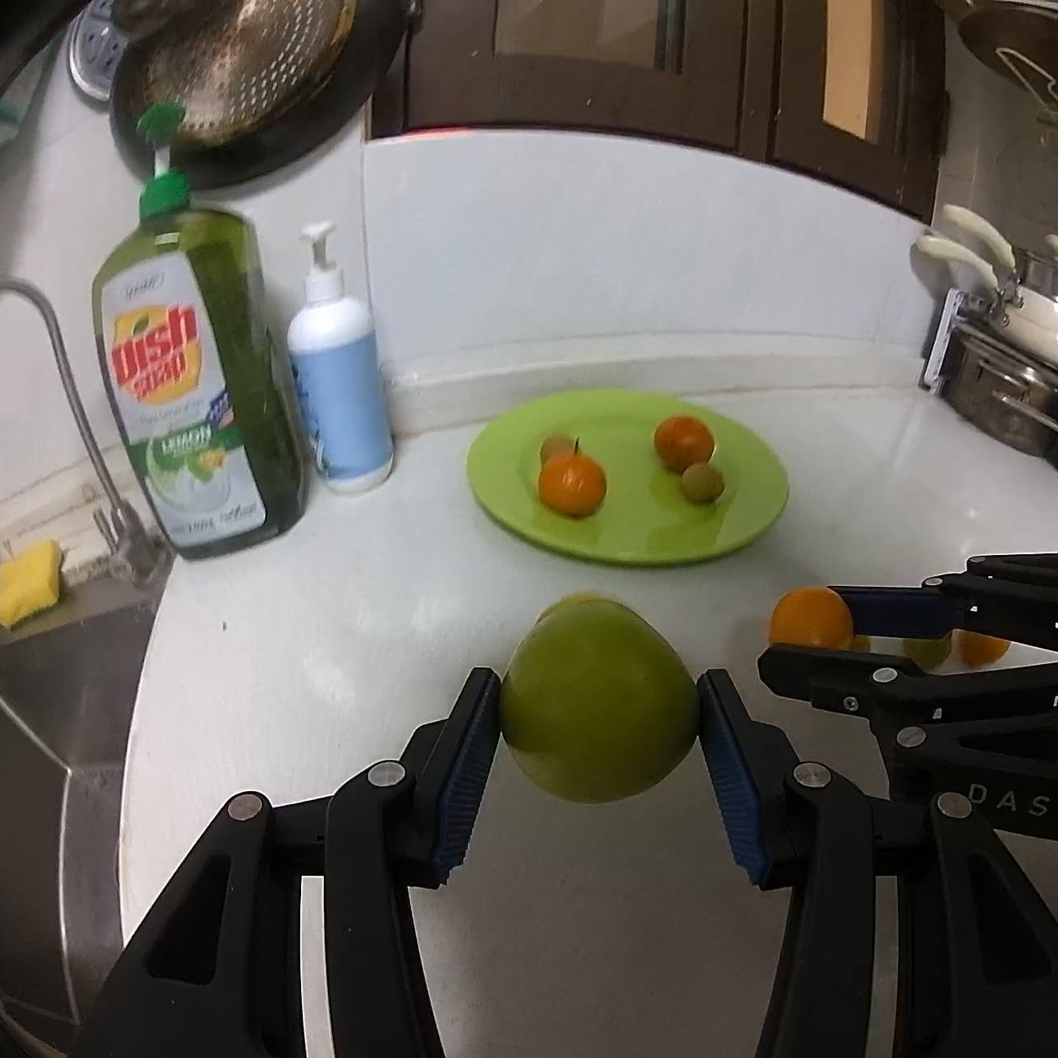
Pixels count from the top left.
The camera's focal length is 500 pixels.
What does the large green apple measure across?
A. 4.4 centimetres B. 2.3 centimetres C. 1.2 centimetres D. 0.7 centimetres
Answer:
A
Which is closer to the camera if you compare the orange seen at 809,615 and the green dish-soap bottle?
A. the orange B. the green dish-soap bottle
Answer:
A
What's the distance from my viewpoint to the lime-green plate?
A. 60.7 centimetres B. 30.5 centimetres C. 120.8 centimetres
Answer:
B
